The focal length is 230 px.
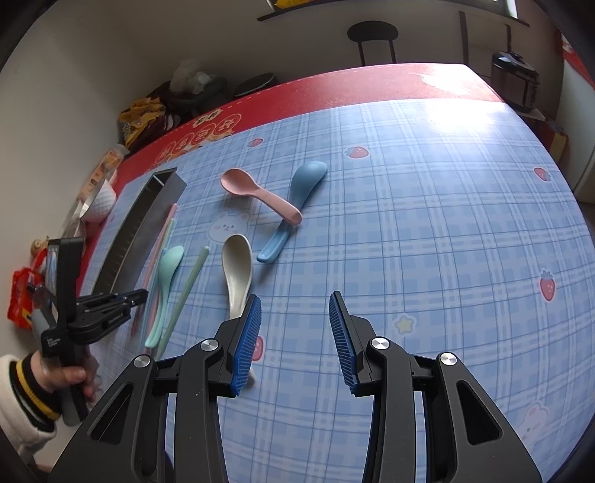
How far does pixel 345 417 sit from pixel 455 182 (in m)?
0.25

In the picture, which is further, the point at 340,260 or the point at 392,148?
the point at 392,148

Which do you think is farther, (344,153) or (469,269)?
(344,153)

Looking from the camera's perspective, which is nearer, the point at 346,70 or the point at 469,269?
the point at 469,269

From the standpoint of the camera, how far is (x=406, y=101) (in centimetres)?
28.8

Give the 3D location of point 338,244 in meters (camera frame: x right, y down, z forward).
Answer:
(0.043, -0.002, 0.216)

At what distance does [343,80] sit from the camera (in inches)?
15.19

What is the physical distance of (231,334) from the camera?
82 millimetres

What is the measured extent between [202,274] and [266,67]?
1.22 metres

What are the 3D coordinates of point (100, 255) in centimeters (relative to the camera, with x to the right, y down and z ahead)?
(-48.0, 2.3, 42.1)

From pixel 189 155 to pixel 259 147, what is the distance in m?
0.20

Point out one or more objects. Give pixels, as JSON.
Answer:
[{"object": "sleeve", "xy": [22, 408]}]

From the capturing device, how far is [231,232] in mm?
275

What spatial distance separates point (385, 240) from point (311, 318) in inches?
3.82

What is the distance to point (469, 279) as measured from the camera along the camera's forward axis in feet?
0.50

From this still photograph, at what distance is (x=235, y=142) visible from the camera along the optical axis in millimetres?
387

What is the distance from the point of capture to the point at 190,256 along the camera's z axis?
283 mm

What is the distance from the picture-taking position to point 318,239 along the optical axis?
22.7 centimetres
